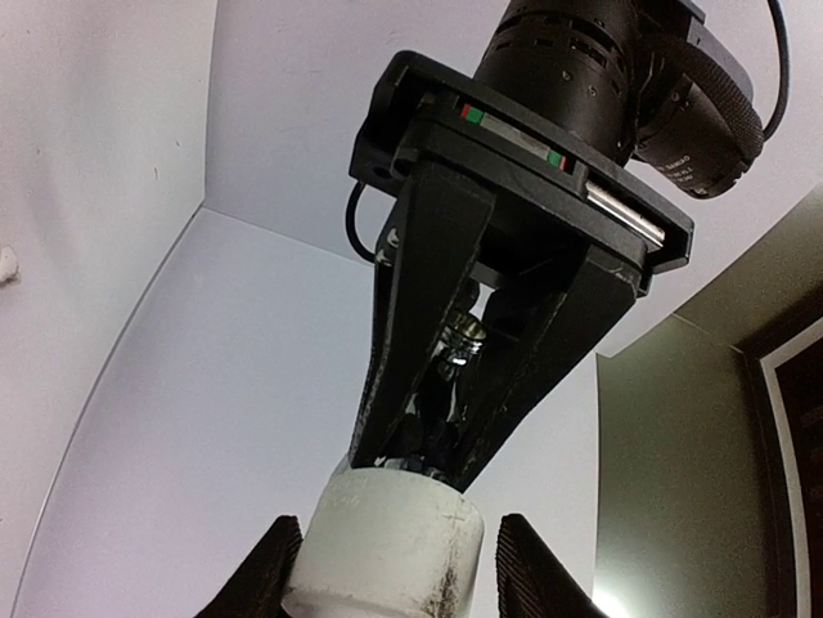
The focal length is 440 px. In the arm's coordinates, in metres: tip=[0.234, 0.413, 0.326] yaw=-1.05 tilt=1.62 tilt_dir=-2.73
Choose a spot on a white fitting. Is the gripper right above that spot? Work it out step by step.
White fitting: pixel (383, 554)
Going straight down, the gripper lands at: (317, 511)
Gap right in the image ≈ 0.016 m
Gap up in the image ≈ 0.015 m (as if seen from straight overhead; perspective puts the point's pixel below the landing spot)
Image right, in the arm's axes = (cos(yaw), sin(yaw)) = (cos(-1.05), sin(-1.05)) = (0.498, -0.867)
Image up, in the arm's axes = (-sin(yaw), cos(yaw)) = (0.867, 0.498)
Move = gap right × image right + gap up × image up = 0.016 × (0.498, -0.867) + 0.015 × (0.867, 0.498) = (0.021, -0.006) m
Target = tip + move = (0.234, 0.413) + (0.021, -0.006) = (0.255, 0.407) m
Distance to move = √(0.021² + (-0.006)²) = 0.022 m
Lined up (within 0.02 m)? 0.022 ≥ 0.02, so no
